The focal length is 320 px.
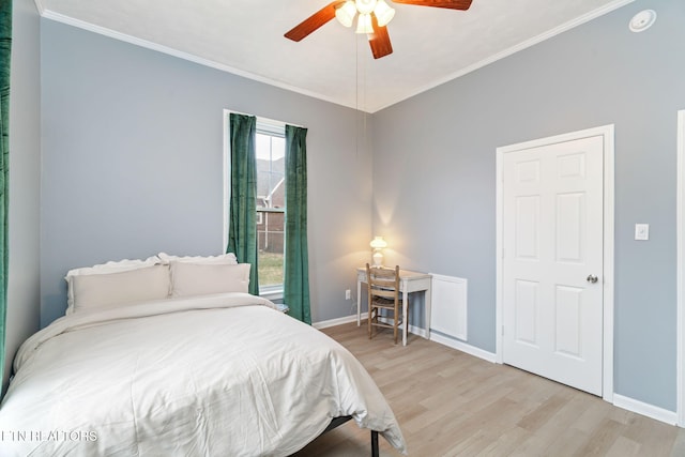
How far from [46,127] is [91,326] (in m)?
1.69

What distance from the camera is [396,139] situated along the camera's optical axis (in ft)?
13.5

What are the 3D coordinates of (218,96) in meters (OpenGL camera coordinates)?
(-1.27, 1.35, -3.28)

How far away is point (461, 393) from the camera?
2496 mm

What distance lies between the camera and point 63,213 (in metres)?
2.54

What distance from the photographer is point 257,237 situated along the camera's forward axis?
3.52 meters

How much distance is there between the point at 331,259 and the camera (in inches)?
161

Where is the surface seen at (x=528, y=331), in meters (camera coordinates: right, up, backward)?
(1.66, -0.92, -2.85)

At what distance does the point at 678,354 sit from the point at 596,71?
2.09 meters

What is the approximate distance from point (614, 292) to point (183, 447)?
2877mm

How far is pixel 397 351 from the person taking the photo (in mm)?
3293

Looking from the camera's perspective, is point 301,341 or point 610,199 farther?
point 610,199

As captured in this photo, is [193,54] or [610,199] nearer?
[610,199]

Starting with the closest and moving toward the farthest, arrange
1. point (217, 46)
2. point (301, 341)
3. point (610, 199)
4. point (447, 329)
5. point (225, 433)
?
1. point (225, 433)
2. point (301, 341)
3. point (610, 199)
4. point (217, 46)
5. point (447, 329)

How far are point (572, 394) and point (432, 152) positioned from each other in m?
2.59

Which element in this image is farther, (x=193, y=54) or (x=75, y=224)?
(x=193, y=54)

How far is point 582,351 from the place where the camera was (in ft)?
8.23

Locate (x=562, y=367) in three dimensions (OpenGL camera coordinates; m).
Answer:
(1.81, -1.14, -2.62)

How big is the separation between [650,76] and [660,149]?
525mm

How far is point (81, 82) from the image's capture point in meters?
2.62

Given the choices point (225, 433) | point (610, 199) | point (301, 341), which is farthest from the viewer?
point (610, 199)

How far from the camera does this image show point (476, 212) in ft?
10.7

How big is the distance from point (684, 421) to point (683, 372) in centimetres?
31
